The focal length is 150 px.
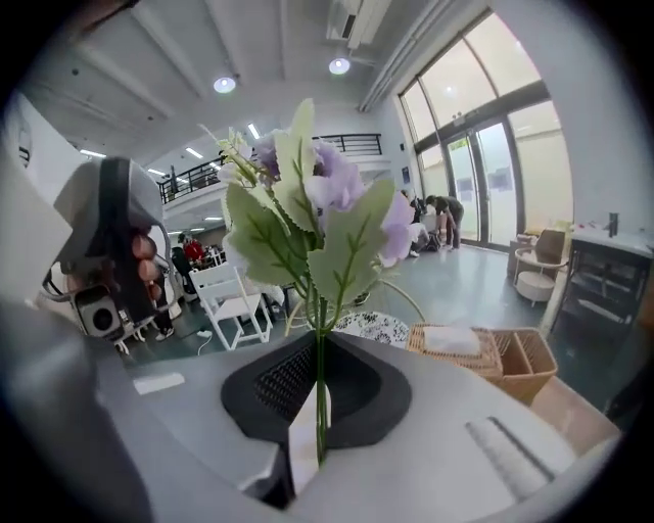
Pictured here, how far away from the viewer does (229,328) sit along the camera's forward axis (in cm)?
150.3

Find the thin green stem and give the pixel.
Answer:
[320, 392]

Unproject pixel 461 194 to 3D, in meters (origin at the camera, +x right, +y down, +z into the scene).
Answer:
(2.852, -1.305, 2.480)

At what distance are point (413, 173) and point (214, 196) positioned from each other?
5.393m

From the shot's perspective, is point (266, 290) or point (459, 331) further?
point (266, 290)

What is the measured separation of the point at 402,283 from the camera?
191.9 centimetres

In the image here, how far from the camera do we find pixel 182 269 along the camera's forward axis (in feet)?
6.051

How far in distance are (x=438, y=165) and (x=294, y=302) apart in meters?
4.146

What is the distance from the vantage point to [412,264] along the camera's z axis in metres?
2.455

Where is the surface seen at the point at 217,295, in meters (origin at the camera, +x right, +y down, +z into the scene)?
(-0.746, 0.269, 0.935)

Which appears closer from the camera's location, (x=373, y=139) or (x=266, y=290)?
(x=266, y=290)

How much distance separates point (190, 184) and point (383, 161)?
19.835 ft

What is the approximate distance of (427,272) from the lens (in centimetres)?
205.3

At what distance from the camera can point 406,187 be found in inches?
146.34

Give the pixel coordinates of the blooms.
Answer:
(324, 199)

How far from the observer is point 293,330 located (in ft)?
4.492

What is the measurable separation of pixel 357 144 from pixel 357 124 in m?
0.795

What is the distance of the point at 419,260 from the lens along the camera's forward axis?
2512mm
